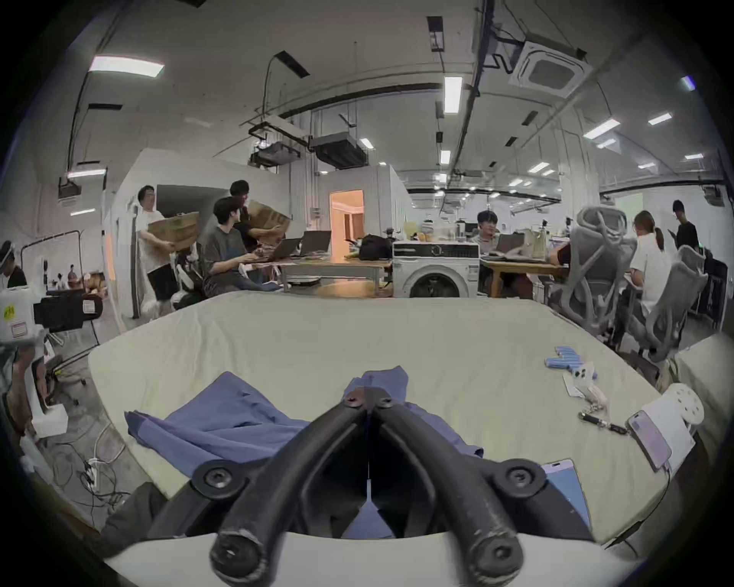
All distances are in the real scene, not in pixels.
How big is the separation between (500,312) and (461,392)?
0.620m

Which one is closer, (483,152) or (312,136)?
(312,136)

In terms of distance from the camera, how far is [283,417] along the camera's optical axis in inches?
13.38

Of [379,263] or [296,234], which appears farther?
[296,234]

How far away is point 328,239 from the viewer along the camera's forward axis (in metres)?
1.854

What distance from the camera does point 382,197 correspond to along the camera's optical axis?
19.819 feet

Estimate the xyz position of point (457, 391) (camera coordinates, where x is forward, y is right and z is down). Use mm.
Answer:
(408, 194, 208)

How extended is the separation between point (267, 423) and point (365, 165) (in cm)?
698.2

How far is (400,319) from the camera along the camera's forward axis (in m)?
0.844

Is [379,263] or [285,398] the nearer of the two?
[285,398]

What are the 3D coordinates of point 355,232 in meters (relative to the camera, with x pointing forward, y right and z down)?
(6.675, -0.364, -1.937)

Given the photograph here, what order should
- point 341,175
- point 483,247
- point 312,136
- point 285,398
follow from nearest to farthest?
1. point 285,398
2. point 483,247
3. point 312,136
4. point 341,175

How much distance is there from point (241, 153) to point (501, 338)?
6.966 metres

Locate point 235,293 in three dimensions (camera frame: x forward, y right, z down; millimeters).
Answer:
(1353, -922, -5)

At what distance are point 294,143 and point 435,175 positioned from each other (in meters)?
5.173

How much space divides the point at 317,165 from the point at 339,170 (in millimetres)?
747

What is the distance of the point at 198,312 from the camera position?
93.1 centimetres

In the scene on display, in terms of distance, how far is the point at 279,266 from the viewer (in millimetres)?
1533

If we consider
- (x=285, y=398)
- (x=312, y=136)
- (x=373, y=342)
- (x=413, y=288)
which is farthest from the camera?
(x=312, y=136)

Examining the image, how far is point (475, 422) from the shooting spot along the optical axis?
317 mm

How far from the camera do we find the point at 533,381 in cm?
38.6

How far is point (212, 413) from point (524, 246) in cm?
182.4

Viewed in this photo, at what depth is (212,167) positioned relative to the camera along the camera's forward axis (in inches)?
140.41
